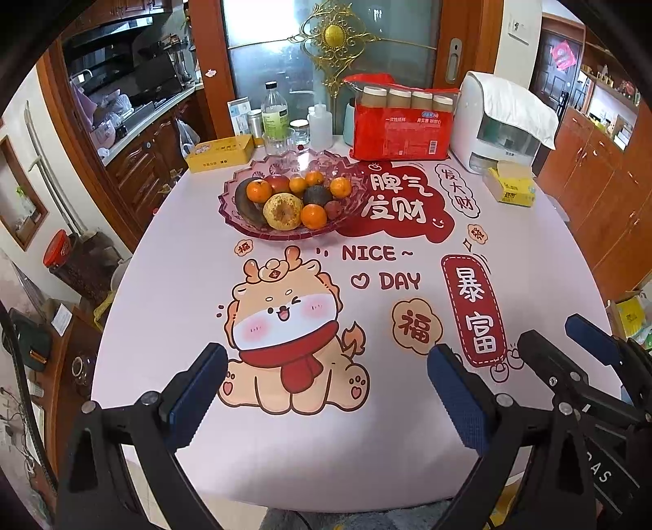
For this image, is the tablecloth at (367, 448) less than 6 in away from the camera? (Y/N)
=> N
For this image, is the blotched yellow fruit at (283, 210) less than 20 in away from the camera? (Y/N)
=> Y
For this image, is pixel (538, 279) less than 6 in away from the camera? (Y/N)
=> N
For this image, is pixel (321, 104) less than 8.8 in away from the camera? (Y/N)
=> N
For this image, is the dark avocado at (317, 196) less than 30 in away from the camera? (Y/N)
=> Y
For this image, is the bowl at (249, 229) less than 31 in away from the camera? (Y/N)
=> Y
